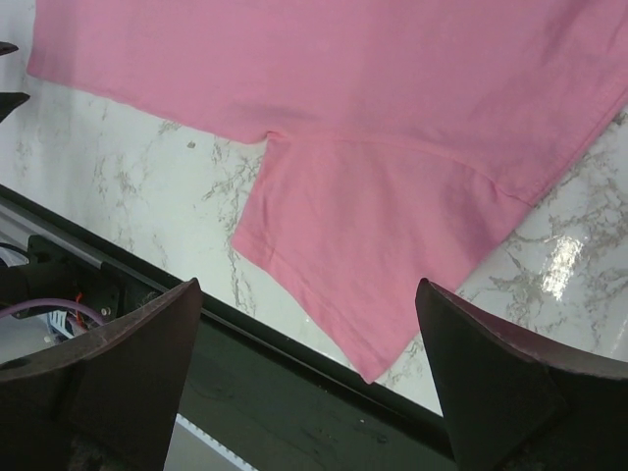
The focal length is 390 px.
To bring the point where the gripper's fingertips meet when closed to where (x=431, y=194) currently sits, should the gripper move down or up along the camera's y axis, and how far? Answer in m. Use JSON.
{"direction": "up", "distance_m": 0.051}

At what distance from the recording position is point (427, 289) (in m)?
0.137

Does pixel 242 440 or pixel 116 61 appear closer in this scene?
pixel 242 440

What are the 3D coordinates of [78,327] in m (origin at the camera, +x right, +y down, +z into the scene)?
(-0.311, 0.121, 0.505)

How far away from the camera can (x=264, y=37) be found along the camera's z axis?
0.332m

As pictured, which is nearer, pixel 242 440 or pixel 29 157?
pixel 242 440

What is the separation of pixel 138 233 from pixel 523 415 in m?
0.430

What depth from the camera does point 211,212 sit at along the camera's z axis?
1.239 feet

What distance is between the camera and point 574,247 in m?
0.238

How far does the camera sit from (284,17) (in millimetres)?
321

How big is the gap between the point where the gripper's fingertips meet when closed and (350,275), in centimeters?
16.7

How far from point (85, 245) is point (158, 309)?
44.5 centimetres

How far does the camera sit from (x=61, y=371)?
0.068m

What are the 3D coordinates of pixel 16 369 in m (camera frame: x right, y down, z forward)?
(-0.054, 0.024, 0.070)

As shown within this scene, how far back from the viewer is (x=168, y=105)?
39.3 cm

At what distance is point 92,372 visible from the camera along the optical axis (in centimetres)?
7.7

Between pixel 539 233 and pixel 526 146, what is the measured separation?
5.6 centimetres

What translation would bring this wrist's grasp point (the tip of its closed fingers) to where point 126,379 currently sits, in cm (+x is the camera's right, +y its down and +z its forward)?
(-4.2, 1.3, -5.9)

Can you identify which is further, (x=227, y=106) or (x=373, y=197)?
(x=227, y=106)

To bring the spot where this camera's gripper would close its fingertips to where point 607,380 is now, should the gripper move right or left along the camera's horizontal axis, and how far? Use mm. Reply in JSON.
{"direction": "right", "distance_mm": 44}

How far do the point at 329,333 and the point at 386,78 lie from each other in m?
0.207

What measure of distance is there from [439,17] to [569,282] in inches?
7.76

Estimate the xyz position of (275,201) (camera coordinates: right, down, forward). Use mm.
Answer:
(-33, -31, 340)

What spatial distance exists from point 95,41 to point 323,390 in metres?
0.456

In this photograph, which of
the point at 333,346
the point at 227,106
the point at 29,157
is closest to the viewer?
the point at 333,346

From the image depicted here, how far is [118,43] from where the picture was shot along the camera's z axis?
0.422m

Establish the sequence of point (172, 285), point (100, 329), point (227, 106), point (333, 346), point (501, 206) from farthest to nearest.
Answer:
point (172, 285), point (227, 106), point (333, 346), point (501, 206), point (100, 329)
